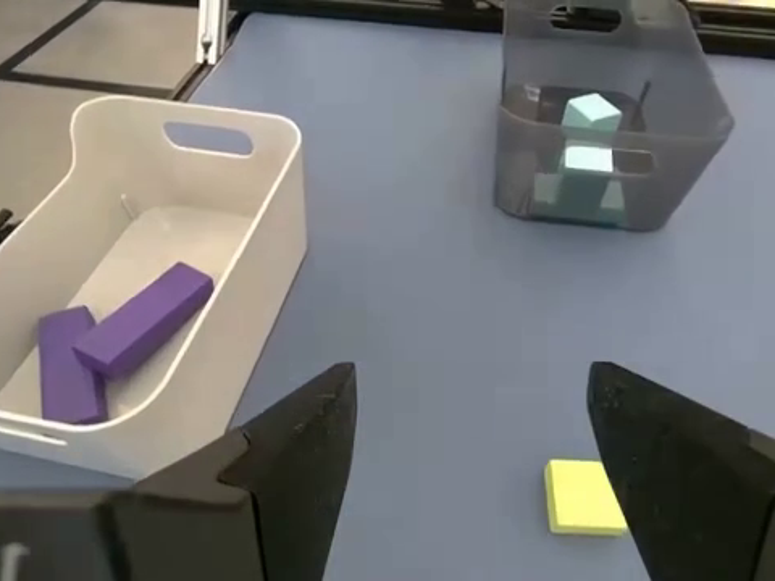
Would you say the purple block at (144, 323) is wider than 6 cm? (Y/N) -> N
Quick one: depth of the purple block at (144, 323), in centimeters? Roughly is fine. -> 27
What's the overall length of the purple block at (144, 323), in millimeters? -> 75
